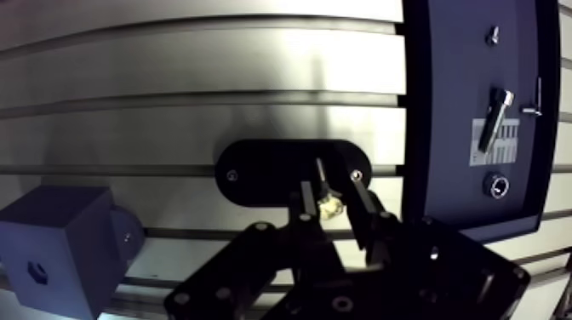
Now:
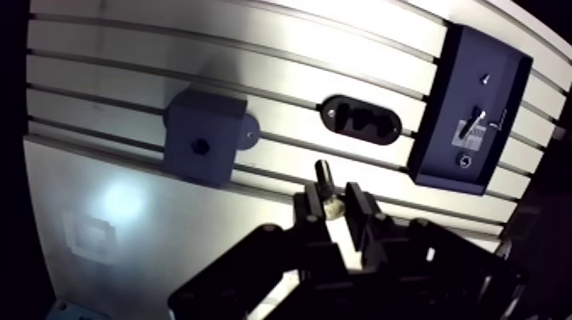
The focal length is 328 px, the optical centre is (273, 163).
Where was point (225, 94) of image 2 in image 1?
[79, 184]
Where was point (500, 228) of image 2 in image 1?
[567, 256]
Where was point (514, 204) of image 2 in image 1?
out of view
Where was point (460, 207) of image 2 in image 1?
[506, 253]
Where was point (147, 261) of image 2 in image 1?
out of view
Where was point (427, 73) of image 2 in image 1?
[392, 55]
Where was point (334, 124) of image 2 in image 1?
[243, 193]
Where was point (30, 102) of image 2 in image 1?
out of view
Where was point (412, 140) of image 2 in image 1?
[399, 180]
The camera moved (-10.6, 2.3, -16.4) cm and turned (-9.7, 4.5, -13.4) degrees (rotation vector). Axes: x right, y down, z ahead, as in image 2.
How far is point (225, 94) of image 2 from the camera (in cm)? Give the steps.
In image 1: (79, 184)
Lens distortion: too large to triangulate
Depth by eye: about 37.1 cm
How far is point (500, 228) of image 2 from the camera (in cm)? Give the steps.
In image 1: (567, 256)
Lens distortion: too large to triangulate
Depth by eye: about 46.5 cm
